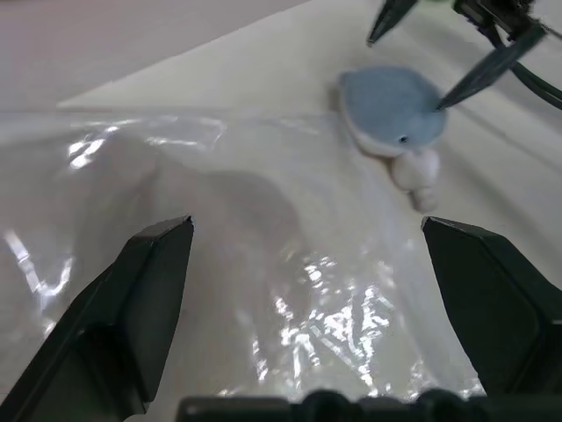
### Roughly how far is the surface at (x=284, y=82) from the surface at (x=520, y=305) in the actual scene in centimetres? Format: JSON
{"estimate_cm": 28.6}

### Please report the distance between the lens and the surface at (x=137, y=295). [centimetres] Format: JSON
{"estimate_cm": 6.4}

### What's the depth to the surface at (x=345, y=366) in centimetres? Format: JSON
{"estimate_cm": 19.2}

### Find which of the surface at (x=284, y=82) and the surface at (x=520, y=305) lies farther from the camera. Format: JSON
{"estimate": "surface at (x=284, y=82)"}

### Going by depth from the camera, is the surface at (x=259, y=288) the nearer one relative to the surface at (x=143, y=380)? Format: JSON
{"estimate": false}

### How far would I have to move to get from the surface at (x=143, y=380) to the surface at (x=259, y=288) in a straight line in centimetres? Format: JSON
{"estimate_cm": 14.2}

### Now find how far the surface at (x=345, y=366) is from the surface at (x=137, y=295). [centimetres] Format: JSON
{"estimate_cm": 15.9}

